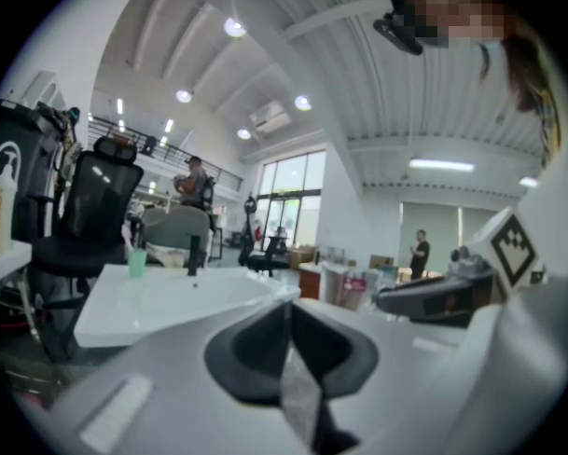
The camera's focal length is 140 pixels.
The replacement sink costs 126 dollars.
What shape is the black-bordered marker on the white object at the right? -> A square, tilted like a diamond
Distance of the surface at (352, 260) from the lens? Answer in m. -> 3.74
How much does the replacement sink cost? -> 126 dollars
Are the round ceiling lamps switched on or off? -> Switched on
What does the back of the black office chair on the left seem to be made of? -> It seems to be made of black mesh.
